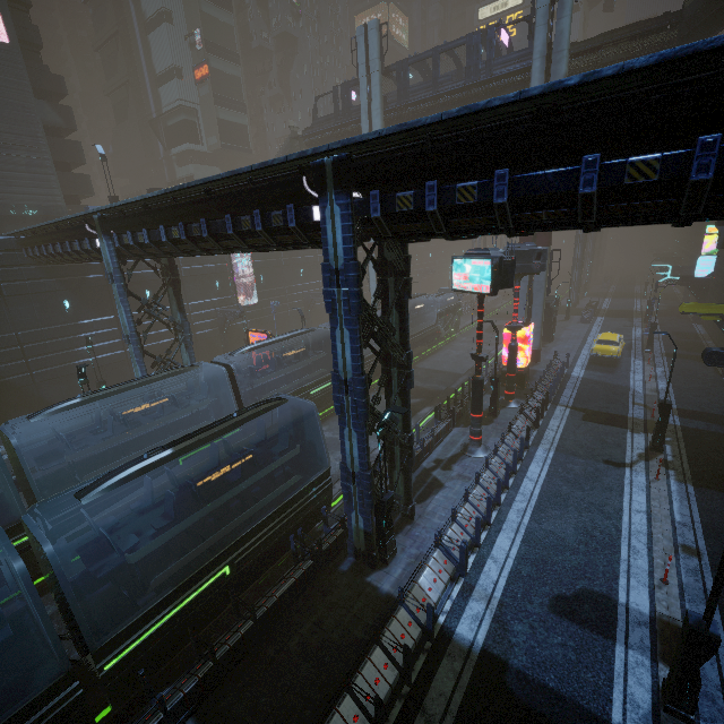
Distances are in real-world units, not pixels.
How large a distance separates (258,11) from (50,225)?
62.0 m

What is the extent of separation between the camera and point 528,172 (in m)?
6.20

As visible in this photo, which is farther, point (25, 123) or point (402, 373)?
point (25, 123)

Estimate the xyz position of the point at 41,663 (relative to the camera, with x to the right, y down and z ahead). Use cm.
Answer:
(-741, 697, 837)

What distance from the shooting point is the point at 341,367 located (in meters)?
10.0

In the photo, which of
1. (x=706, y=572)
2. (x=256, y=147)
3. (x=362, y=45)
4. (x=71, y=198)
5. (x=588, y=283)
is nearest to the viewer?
(x=706, y=572)

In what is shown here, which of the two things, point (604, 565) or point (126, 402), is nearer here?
point (604, 565)

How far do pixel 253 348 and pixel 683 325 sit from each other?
43596 mm

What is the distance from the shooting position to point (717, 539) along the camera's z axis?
12.1m

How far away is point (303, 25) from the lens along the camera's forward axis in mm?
56969

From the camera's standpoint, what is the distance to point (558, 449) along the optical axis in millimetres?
17672

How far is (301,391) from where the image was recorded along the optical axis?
21.7 m

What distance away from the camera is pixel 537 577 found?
36.7ft

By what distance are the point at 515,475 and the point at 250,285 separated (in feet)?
106

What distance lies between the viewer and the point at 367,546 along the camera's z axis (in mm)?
11625

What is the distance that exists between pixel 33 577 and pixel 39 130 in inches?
1476

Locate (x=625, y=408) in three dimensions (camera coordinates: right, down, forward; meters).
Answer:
(15.41, 2.75, 21.20)

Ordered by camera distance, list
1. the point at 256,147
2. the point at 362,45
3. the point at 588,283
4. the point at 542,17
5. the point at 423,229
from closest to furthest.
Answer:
the point at 423,229 → the point at 542,17 → the point at 362,45 → the point at 588,283 → the point at 256,147

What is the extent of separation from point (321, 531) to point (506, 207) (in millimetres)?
13434

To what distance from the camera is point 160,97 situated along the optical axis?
50.7 m

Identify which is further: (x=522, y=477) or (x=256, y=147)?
(x=256, y=147)

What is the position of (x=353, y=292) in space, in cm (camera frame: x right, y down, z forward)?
(-21, -173, 902)

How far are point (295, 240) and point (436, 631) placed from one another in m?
11.5
